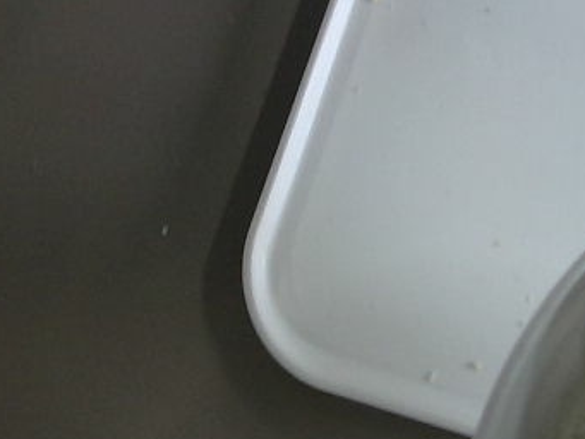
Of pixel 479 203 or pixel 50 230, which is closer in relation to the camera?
pixel 50 230

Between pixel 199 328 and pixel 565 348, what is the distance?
0.107 meters

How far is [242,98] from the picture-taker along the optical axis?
0.242m

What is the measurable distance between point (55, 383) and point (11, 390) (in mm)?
11

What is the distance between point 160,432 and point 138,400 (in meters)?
0.011

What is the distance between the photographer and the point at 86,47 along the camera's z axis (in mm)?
233

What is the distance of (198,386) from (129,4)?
0.112m

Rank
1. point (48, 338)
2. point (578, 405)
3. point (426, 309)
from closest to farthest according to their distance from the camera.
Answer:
point (578, 405) < point (48, 338) < point (426, 309)

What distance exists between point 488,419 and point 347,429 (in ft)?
0.273

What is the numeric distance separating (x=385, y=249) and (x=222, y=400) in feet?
0.214

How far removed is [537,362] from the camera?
0.165 m

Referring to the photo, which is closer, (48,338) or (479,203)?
(48,338)

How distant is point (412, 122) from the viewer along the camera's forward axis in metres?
0.253

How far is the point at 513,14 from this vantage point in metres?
0.266

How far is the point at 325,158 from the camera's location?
0.245 metres

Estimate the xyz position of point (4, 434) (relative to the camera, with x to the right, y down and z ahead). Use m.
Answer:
(-0.074, 0.056, 0.219)

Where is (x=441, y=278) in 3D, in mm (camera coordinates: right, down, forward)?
(47, 19, 249)

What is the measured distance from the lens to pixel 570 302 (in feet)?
0.544

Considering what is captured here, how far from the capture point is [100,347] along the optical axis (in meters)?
0.226

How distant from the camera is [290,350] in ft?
0.736

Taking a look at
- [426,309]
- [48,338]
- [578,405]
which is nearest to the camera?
[578,405]

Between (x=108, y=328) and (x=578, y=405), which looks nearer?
(x=578, y=405)

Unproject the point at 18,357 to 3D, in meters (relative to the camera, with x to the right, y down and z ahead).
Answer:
(-0.071, 0.036, 0.221)
